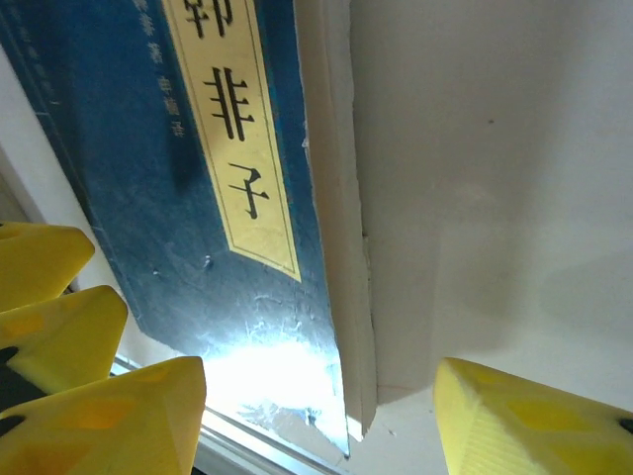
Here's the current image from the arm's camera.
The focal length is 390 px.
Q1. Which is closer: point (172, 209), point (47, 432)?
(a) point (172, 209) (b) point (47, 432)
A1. b

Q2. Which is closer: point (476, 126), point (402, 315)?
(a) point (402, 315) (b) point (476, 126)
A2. b

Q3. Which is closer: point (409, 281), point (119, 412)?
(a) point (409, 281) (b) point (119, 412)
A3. b

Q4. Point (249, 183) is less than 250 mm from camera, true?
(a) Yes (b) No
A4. a

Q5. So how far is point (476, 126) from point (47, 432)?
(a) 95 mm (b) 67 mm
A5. a

